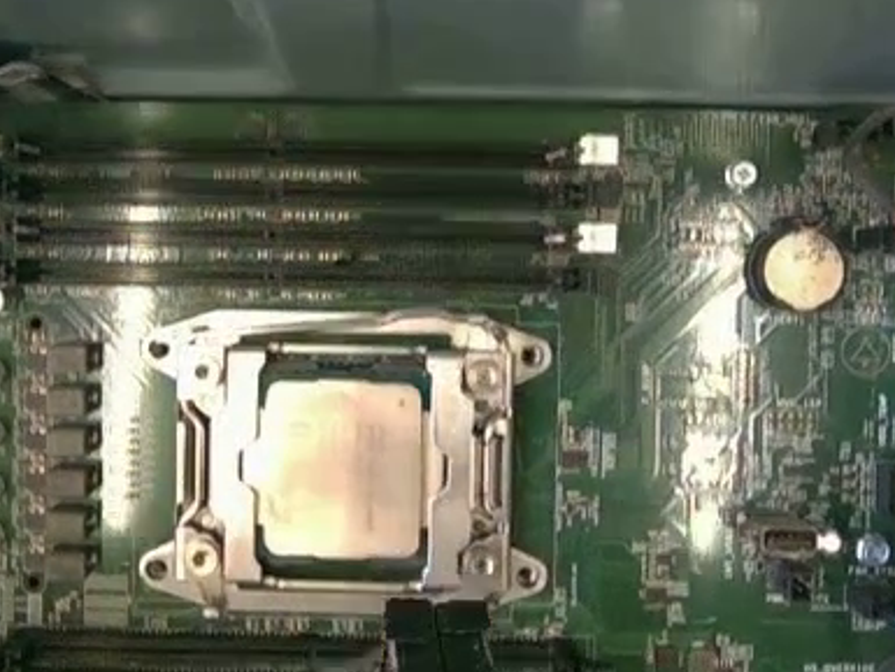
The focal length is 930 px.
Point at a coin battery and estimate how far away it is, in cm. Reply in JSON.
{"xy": [793, 270], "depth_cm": 22.7}
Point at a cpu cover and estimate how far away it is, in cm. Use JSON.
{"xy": [338, 354], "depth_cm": 23.2}
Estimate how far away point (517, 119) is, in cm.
23.1
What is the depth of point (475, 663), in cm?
13.0
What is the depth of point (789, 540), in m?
0.220
